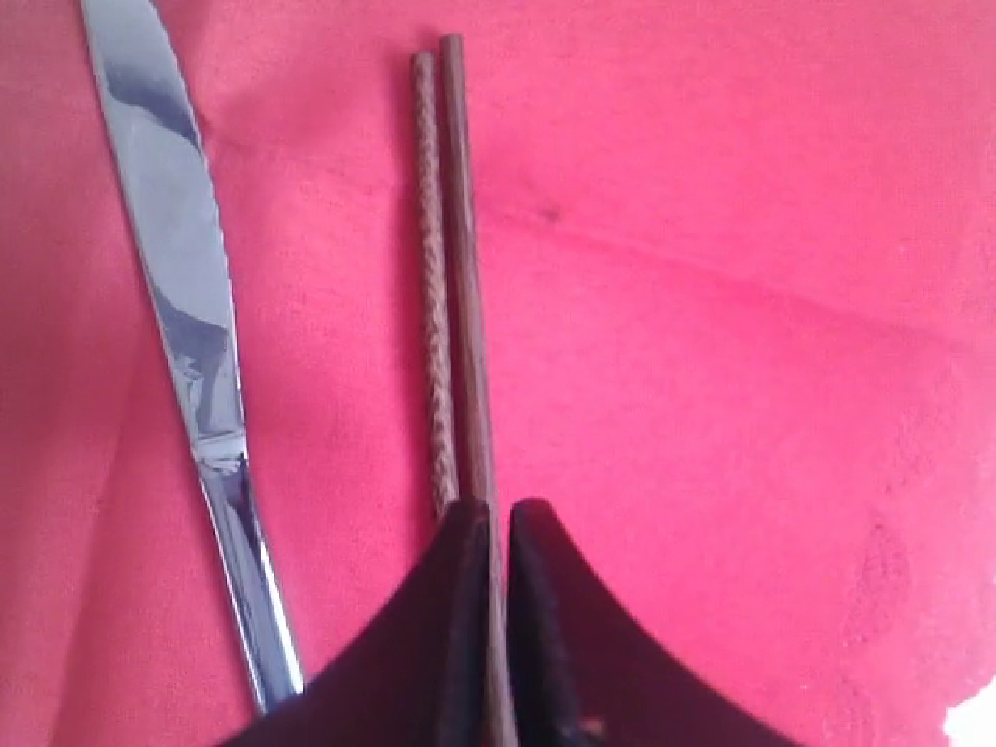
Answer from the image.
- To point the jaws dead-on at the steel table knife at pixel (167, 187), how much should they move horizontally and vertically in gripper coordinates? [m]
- 0.064 metres left, 0.047 metres up
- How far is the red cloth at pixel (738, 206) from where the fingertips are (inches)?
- around 3.6 inches
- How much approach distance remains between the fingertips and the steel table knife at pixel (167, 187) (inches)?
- around 2.2 inches
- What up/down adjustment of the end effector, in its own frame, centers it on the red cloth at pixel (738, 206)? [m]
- 0.042 metres up
